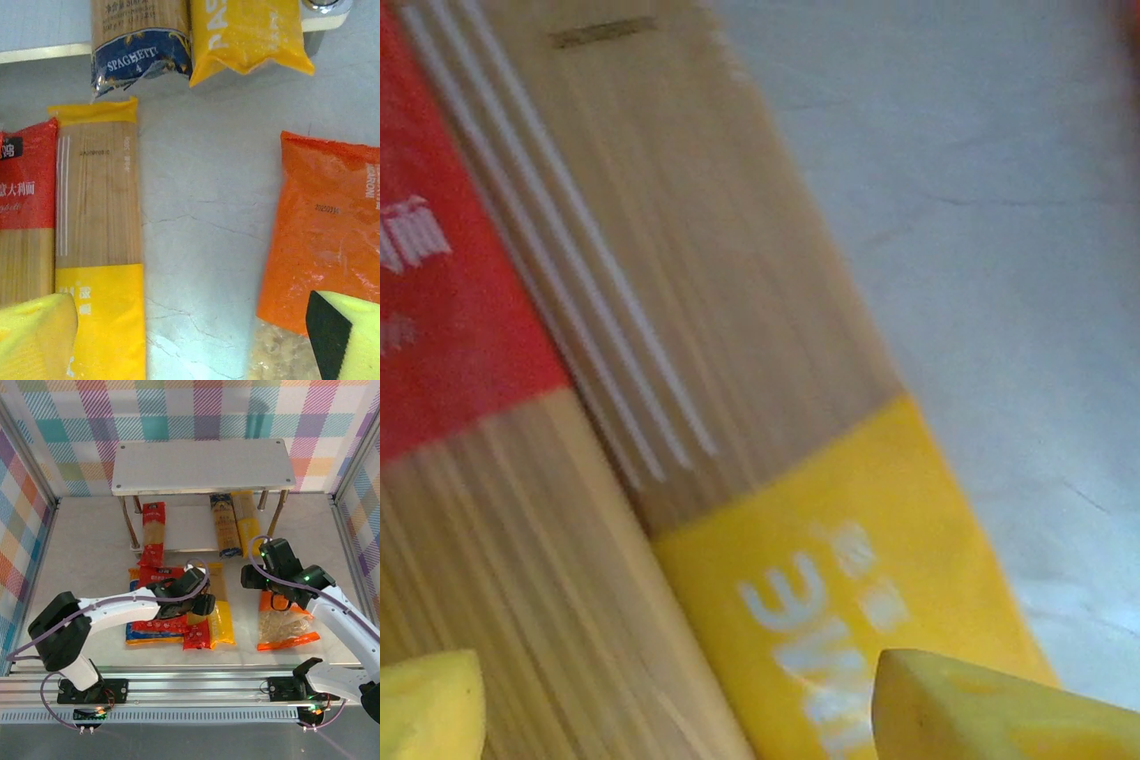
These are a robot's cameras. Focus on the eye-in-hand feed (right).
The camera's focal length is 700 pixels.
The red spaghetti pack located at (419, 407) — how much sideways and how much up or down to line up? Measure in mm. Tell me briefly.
About 44 mm to the left and 23 mm up.
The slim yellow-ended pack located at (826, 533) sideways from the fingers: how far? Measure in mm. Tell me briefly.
Something like 30 mm to the right.
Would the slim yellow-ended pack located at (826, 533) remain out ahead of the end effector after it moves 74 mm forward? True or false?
False.
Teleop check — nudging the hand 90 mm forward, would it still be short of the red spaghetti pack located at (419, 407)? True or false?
False.
